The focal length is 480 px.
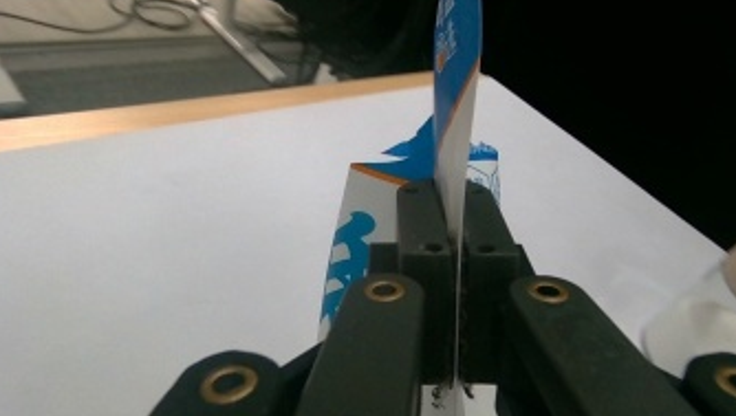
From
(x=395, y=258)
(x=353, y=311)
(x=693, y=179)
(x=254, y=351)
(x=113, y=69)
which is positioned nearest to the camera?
(x=353, y=311)

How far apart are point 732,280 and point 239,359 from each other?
29.5 centimetres

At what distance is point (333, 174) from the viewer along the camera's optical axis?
0.345m

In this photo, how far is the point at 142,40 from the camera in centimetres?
163.7

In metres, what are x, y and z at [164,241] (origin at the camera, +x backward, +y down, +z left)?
(-0.257, 0.018, 0.106)

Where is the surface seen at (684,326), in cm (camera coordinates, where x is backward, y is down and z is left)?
(-27.9, 7.4, -19.8)

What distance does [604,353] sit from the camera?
2.33 inches

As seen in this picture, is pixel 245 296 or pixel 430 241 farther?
pixel 245 296

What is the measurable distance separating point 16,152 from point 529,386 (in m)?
0.300

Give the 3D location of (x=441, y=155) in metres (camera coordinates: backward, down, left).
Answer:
(-0.110, -0.012, -0.017)

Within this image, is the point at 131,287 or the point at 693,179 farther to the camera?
the point at 693,179

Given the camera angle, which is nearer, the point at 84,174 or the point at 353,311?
the point at 353,311

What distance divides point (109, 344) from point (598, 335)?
0.205m

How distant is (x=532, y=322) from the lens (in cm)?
6.7

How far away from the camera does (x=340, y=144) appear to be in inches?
14.87

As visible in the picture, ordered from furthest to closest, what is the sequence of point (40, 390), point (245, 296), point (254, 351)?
point (245, 296) > point (254, 351) > point (40, 390)

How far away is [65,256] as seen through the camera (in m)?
0.233

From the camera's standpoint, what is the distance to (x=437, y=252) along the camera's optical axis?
8.7 cm

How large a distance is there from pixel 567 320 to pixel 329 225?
0.244m

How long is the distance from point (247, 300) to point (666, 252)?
0.377 meters

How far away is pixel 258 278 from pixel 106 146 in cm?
12.8

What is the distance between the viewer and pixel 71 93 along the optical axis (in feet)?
4.363

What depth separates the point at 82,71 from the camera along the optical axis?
55.63 inches
